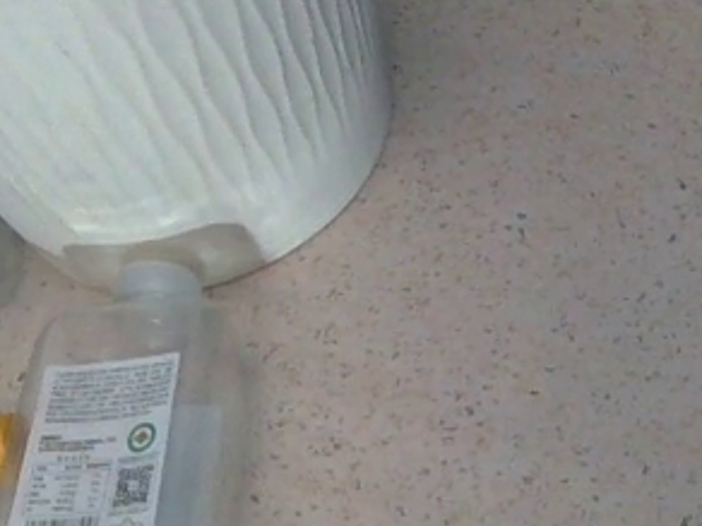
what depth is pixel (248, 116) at 397 mm
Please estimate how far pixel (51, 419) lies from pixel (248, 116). 147 mm
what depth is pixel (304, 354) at 438 mm
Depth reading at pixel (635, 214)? 438 mm
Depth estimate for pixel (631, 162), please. 457 mm
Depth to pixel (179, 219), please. 427 mm
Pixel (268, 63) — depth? 386 mm
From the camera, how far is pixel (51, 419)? 387 mm
